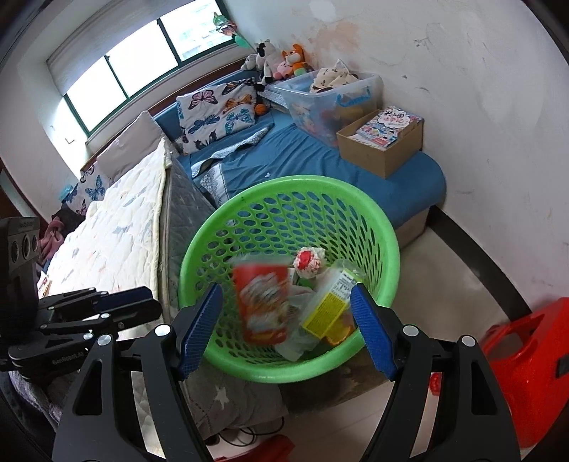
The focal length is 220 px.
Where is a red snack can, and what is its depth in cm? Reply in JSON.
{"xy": [261, 283], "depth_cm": 26.5}
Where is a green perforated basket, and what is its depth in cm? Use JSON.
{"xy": [281, 215], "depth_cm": 36.4}
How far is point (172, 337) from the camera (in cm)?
7.0
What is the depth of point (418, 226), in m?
0.780
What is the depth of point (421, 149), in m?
0.680
